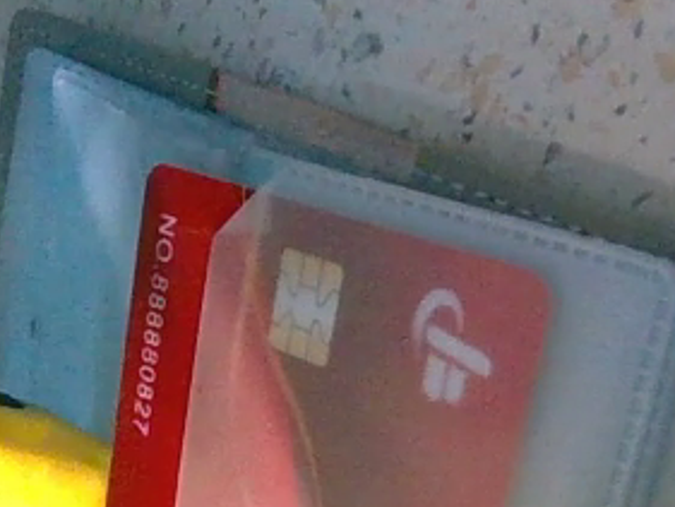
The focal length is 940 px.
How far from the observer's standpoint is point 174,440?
0.367 feet

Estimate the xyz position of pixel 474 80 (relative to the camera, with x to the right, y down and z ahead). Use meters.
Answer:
(0.015, -0.018, 0.104)

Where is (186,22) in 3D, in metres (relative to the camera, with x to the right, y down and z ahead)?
(-0.022, -0.034, 0.150)

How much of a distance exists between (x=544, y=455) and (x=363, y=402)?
21mm

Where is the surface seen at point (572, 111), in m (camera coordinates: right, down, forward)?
(0.023, -0.014, 0.094)

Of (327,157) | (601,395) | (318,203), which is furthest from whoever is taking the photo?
(327,157)

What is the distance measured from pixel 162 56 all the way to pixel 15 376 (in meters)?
0.061

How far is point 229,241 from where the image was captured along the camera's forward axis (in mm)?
107

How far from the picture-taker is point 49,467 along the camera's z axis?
0.415 ft

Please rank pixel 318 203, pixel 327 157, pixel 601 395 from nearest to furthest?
pixel 601 395 → pixel 318 203 → pixel 327 157

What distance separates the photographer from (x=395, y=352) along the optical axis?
0.092 m

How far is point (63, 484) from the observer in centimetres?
12.6

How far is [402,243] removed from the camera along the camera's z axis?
0.092 metres

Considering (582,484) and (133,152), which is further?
(133,152)

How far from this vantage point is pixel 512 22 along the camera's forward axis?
101 millimetres

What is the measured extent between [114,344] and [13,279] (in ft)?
0.135

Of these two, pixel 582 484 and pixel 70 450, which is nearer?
pixel 582 484

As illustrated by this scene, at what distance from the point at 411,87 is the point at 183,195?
0.095 ft

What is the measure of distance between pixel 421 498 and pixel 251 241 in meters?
0.034

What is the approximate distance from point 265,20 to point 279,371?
0.179ft

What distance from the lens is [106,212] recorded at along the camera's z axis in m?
0.145

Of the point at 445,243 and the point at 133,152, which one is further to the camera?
the point at 133,152

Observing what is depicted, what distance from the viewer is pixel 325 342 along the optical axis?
0.320 ft
